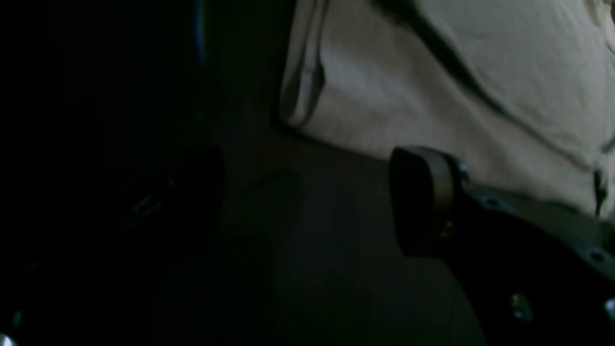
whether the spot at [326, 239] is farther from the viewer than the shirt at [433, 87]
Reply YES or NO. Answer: NO
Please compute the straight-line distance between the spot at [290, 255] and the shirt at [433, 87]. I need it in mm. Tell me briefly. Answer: roughly 165 mm
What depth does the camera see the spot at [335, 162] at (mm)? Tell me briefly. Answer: 166 mm or so.
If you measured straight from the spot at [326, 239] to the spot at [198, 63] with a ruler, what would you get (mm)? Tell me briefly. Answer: Close to 123 mm.
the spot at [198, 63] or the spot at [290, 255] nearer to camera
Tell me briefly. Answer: Looks like the spot at [198, 63].
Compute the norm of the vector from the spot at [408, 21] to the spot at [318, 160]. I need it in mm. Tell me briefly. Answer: 126 mm or so.
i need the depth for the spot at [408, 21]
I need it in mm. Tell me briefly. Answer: The spot at [408, 21] sits about 190 mm away.
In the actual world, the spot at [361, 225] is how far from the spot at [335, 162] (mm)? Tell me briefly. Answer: Around 46 mm, point to point.
